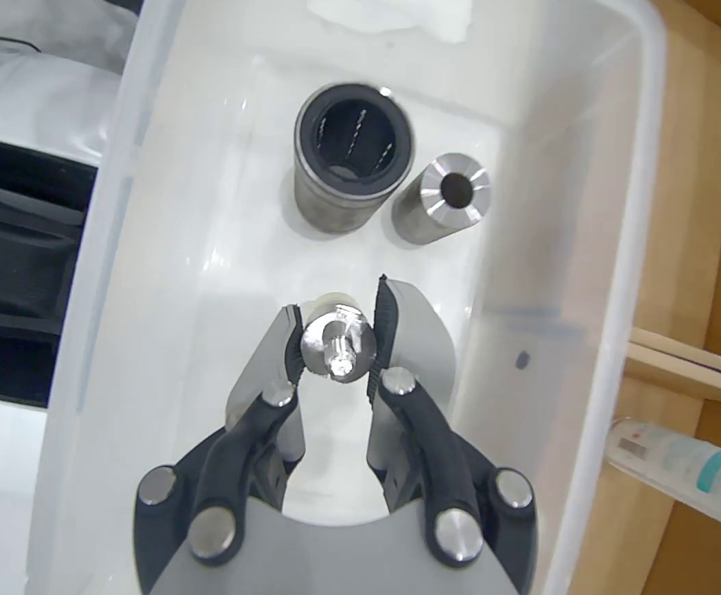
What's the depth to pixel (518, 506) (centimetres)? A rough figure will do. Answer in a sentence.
Pixel (518, 506) sits about 7 cm away.

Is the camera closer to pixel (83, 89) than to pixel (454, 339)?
No

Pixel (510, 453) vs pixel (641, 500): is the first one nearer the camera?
Yes

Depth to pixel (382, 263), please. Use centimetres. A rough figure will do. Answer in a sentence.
Its depth is about 21 cm.

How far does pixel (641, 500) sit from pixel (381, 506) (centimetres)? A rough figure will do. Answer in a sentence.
My estimate is 22 cm.

